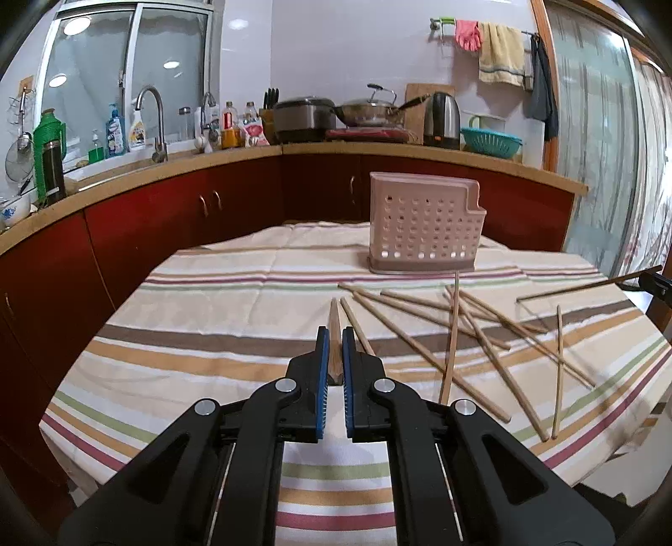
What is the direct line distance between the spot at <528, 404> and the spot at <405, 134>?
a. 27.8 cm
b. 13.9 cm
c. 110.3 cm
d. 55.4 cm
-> c
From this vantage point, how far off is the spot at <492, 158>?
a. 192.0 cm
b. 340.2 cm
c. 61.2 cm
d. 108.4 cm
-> c
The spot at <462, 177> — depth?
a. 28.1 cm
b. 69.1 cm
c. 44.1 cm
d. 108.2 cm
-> b
